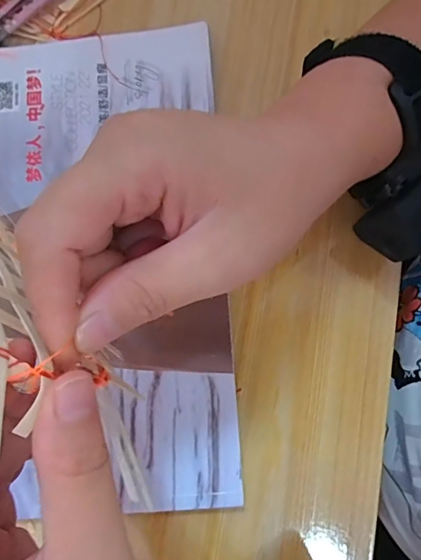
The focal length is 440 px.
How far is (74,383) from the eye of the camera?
0.13 metres

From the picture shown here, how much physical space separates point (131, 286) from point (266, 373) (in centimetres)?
14.0

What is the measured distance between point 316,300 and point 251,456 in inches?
3.76

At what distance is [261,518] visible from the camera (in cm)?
24.1

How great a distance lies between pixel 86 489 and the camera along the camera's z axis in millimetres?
124

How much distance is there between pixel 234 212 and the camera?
141 millimetres

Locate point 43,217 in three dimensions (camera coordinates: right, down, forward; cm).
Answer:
(-4.5, -1.7, 12.0)

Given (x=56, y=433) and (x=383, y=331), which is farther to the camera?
(x=383, y=331)

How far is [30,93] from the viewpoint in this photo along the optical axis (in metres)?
0.28

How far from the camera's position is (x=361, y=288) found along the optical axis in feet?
0.86

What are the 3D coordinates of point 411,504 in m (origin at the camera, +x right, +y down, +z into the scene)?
(0.132, 0.148, 0.294)

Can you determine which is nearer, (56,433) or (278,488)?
(56,433)

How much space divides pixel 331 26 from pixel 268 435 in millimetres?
263

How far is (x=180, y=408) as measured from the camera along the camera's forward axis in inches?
9.69

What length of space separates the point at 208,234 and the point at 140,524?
0.18 metres

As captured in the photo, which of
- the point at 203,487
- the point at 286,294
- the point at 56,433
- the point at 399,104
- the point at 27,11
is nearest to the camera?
the point at 56,433

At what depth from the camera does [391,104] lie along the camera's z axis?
194 millimetres

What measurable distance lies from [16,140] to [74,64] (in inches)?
2.43

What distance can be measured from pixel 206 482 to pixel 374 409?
10.2 cm

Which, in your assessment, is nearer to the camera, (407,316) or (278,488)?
(278,488)

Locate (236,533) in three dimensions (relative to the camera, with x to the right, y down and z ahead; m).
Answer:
(0.014, 0.137, 0.240)

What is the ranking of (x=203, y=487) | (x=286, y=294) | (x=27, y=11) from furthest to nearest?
1. (x=27, y=11)
2. (x=286, y=294)
3. (x=203, y=487)

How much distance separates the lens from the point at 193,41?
0.910 feet
